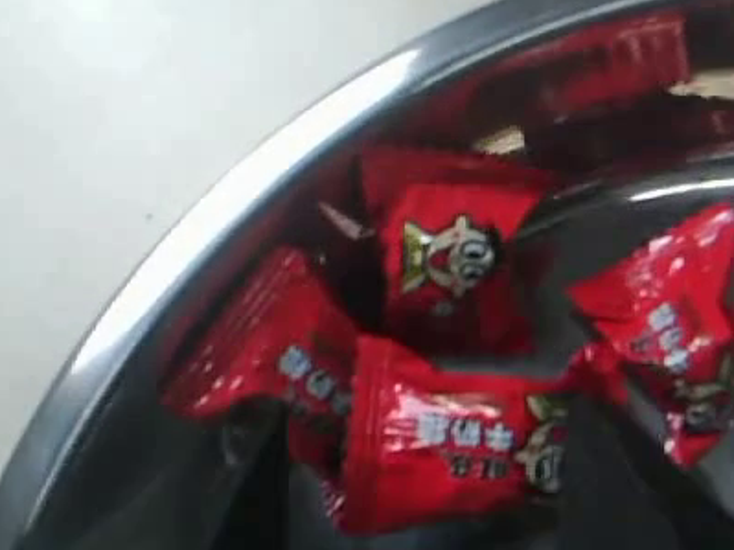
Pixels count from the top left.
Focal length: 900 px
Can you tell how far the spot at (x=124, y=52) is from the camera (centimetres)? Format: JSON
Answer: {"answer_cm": 18.5}
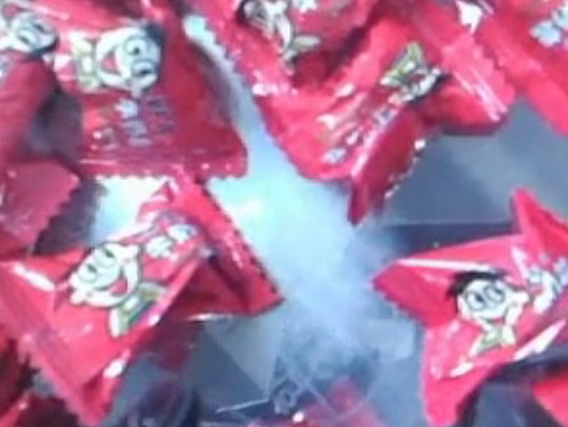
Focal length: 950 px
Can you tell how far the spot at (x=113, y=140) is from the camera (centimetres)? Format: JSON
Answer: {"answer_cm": 16.4}
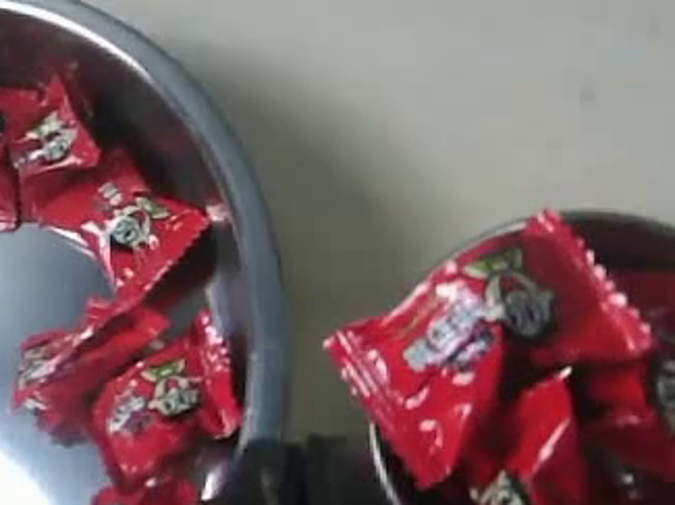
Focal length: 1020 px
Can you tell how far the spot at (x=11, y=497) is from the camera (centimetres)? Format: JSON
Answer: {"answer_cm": 24.8}
